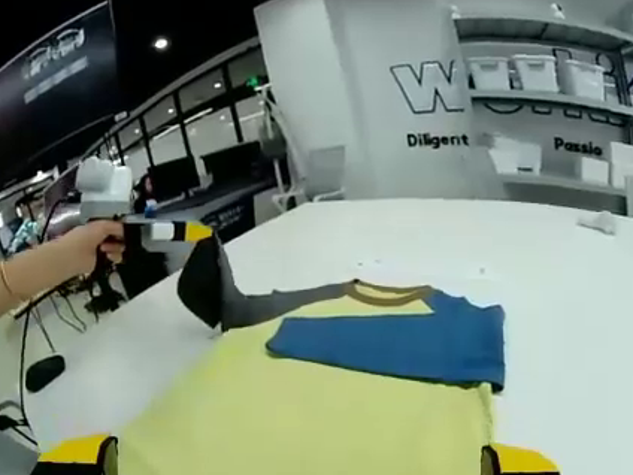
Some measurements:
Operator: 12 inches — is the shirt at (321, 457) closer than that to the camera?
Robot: Yes
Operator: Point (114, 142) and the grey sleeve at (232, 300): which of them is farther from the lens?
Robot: Point (114, 142)
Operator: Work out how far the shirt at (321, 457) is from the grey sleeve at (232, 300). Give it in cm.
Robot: 27.6 centimetres
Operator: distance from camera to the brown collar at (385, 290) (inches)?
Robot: 18.7 inches
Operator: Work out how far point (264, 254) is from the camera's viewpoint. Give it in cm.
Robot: 76.5 centimetres
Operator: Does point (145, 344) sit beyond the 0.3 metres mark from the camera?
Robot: Yes
